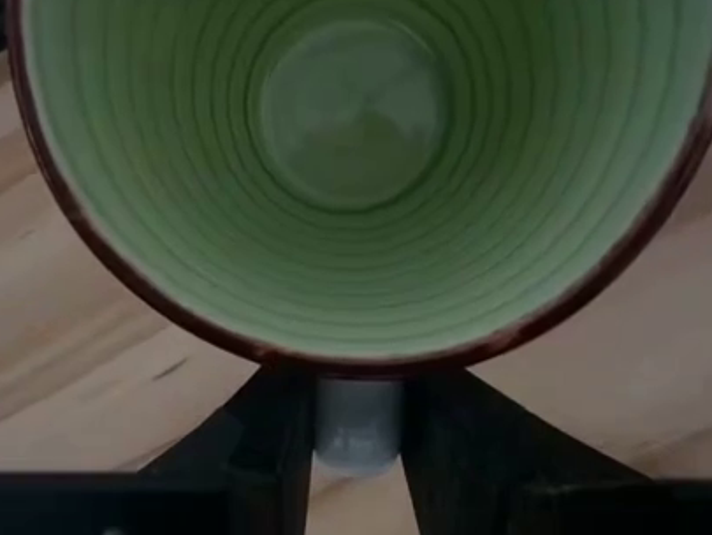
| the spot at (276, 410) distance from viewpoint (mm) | 74 |
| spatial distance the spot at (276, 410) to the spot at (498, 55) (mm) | 73 |
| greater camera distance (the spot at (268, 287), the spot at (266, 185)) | spot at (266, 185) |
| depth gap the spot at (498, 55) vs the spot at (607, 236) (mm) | 32 |
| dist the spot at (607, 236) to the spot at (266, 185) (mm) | 71 |
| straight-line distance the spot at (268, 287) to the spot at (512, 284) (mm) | 34 |
